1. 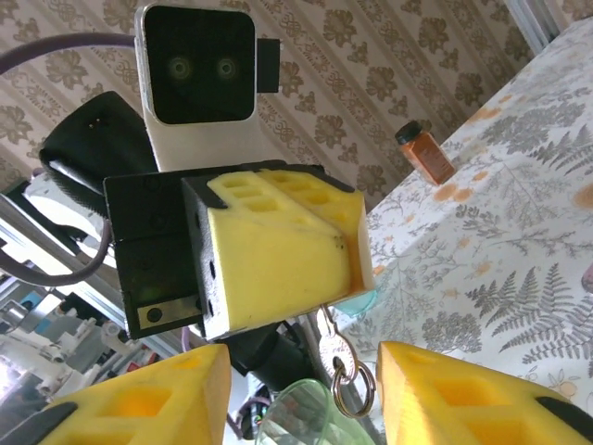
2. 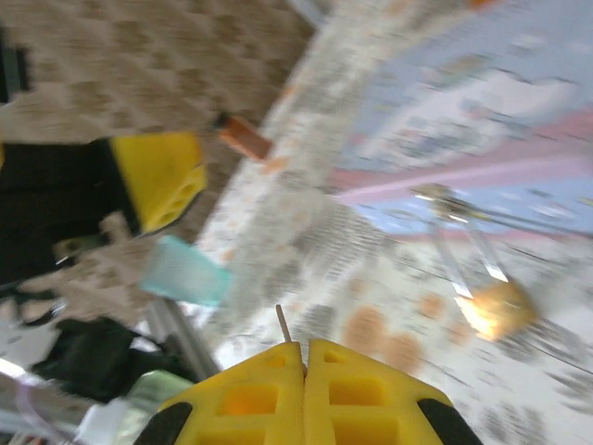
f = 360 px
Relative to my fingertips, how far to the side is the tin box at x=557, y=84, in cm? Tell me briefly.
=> 11.4 cm right, roughly.
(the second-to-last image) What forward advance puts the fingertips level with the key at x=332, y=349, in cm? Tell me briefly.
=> I'd say 0.7 cm.
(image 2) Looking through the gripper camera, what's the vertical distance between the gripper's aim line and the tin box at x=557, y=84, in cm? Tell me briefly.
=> About 6.0 cm up.
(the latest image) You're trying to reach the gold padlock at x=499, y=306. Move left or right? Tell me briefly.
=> Easy: right.
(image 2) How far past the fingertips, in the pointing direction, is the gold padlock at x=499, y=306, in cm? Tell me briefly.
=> The gold padlock at x=499, y=306: 8.0 cm.
